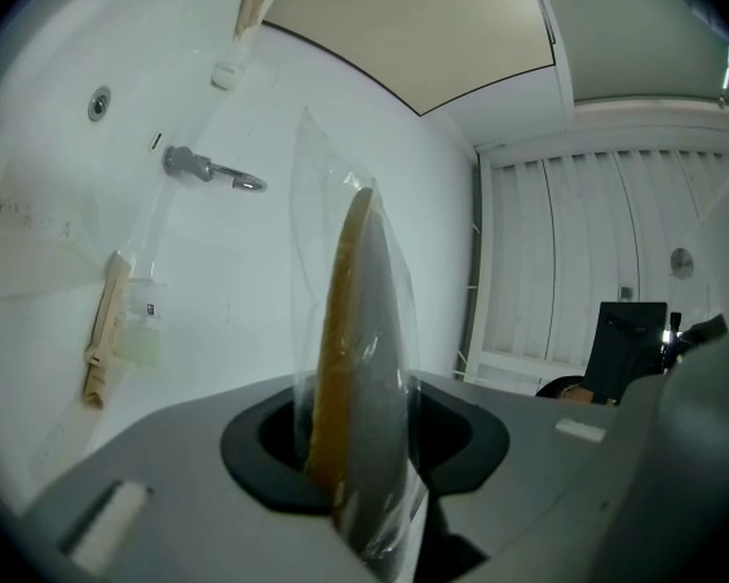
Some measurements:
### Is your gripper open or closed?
Closed on an item

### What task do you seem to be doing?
I seem to be holding or moving an item wrapped in clear plastic near a sink.

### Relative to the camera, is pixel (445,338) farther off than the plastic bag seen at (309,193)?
Yes

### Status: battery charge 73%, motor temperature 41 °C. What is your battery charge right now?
My battery charge is 73%.

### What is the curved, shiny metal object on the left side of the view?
It is a faucet.

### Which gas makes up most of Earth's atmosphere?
Nitrogen

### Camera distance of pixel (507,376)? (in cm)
129 cm

